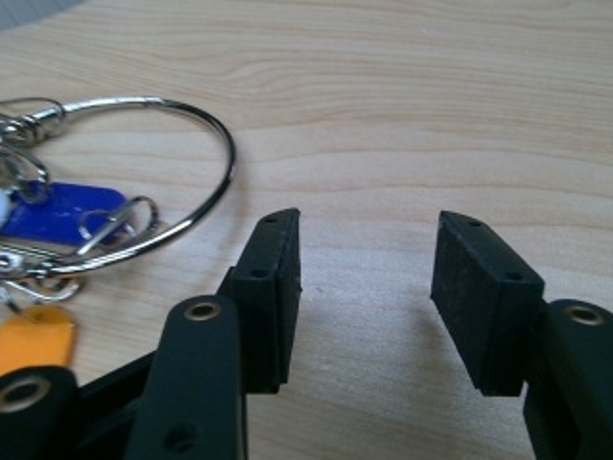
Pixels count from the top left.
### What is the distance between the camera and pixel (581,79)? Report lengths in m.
around 0.158 m

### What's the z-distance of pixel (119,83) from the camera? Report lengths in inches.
around 6.9 in

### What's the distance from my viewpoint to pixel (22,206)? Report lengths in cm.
around 13.7 cm

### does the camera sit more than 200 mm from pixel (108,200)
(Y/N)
N

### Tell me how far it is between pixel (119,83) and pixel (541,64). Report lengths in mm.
around 173 mm

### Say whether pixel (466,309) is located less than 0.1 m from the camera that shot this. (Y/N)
Y

